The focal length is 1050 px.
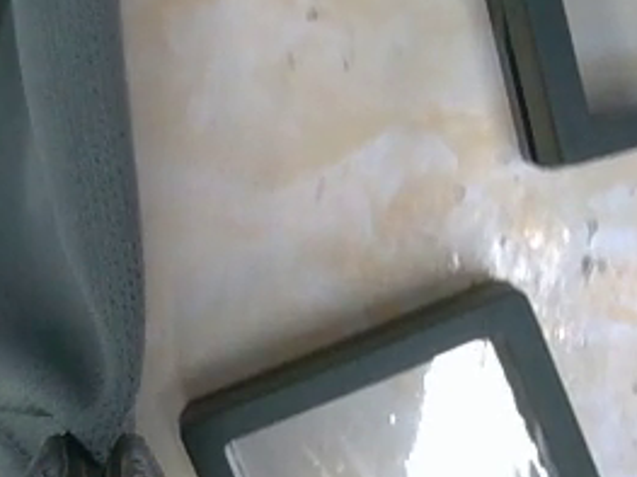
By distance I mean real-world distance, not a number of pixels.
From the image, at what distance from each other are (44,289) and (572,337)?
0.107m

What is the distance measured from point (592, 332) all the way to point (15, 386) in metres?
0.115

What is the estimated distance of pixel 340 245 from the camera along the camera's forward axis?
0.217m

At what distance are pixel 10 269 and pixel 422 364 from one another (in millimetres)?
83

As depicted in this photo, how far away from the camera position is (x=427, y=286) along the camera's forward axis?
0.219m

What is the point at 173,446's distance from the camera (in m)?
0.218

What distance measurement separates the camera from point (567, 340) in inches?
8.72

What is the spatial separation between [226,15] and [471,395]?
0.090 metres

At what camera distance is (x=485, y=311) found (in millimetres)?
202

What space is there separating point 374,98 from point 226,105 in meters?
0.029

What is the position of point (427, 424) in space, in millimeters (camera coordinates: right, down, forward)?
(21, 38, 215)

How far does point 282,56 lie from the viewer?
0.702 ft

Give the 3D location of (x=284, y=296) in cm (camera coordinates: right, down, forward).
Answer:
(-0.8, 1.2, 21.7)

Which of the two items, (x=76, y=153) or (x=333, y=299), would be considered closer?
(x=76, y=153)

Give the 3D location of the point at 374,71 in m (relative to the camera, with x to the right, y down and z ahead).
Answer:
(0.010, -0.033, 0.216)

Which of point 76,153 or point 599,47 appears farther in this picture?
point 599,47

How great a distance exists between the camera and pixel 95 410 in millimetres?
176

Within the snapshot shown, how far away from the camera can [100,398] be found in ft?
0.576

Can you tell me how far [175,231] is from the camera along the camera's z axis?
0.215m

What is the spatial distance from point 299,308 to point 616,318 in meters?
0.063
